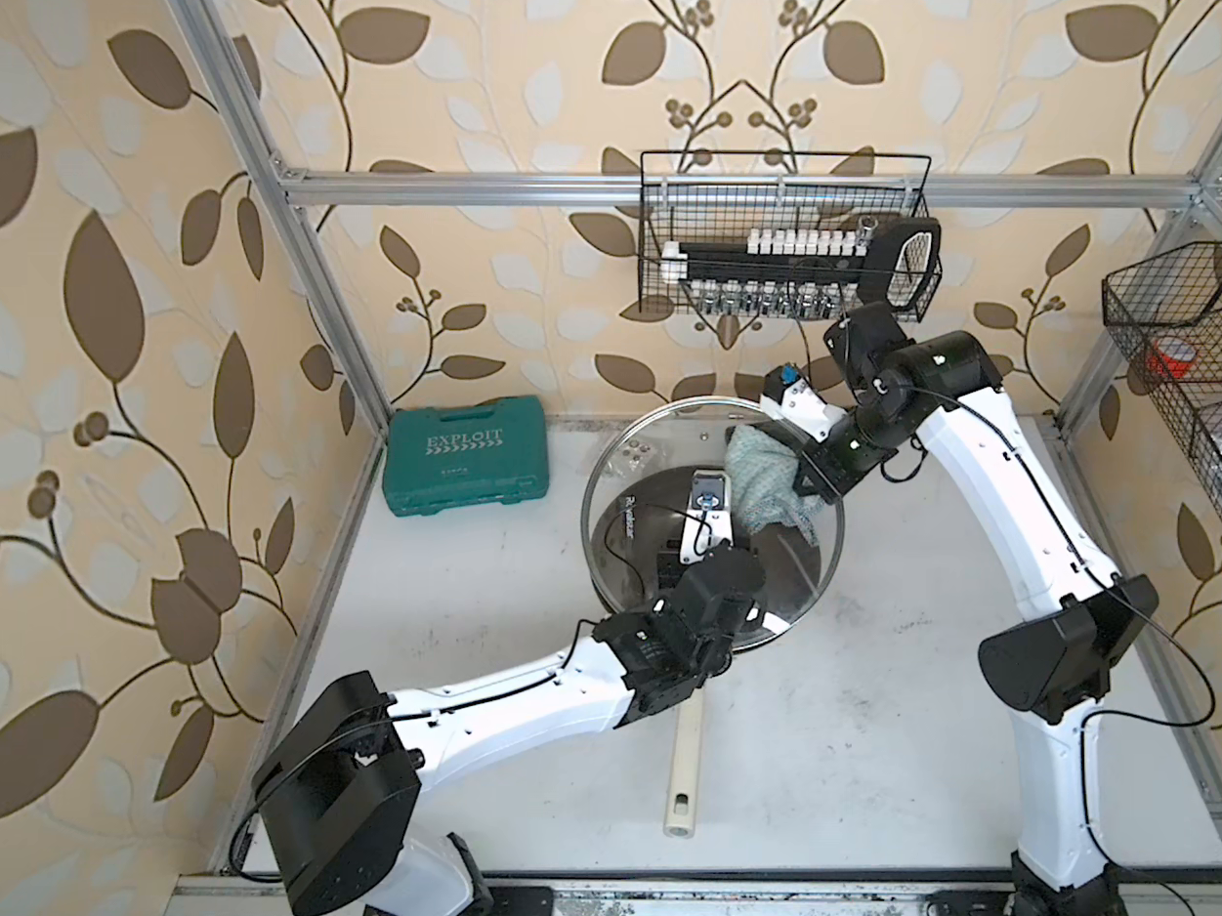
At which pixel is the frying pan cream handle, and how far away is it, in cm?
(689, 726), 78.9 cm
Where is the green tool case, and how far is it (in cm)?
(495, 447), 112.5 cm
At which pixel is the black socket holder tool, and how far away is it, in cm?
(885, 265), 85.1 cm
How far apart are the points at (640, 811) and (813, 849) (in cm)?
20.0
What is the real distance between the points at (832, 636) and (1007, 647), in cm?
42.2
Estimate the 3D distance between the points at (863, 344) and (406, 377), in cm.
83.5
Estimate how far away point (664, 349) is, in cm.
114.7
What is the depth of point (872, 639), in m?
0.959
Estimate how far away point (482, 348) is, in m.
1.146
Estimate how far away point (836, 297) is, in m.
0.901
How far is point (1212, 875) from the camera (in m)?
0.799
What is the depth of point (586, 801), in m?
0.836
